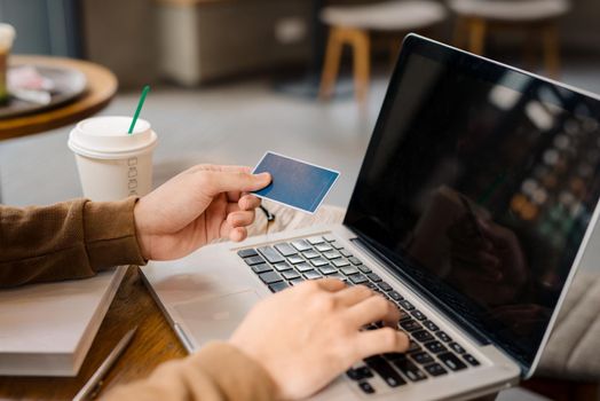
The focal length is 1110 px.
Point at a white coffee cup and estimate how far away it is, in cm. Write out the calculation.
Pixel: (113, 157)
Edge pixels: (87, 119), (140, 195)
Span in the image = √((140 − 87)² + (195 − 119)²) = 93 px
Real span ≈ 10.2 cm
Distance from the camera = focal length × real span ÷ span in the image = 1110 × 10.2 ÷ 93 = 121.7 cm
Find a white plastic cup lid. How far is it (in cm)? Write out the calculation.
Pixel: (111, 138)
Edge pixels: (69, 138), (156, 136)
Span in the image = √((156 − 69)² + (138 − 136)²) = 87 px
Real span ≈ 9.6 cm
Distance from the camera = focal length × real span ÷ span in the image = 1110 × 9.6 ÷ 87 = 122.5 cm
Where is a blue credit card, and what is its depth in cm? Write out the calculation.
Pixel: (295, 182)
Edge pixels: (254, 171), (329, 190)
Span in the image = √((329 − 254)² + (190 − 171)²) = 77 px
Real span ≈ 7.6 cm
Distance from the camera = focal length × real span ÷ span in the image = 1110 × 7.6 ÷ 77 = 109.6 cm
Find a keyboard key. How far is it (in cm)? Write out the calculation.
Pixel: (385, 371)
Edge pixels: (368, 358), (402, 384)
Span in the image = √((402 − 368)² + (384 − 358)²) = 43 px
Real span ≈ 3.7 cm
Distance from the camera = focal length × real span ÷ span in the image = 1110 × 3.7 ÷ 43 = 95.5 cm
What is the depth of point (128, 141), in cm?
122.9
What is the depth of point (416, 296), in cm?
108.3
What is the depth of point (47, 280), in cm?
107.5
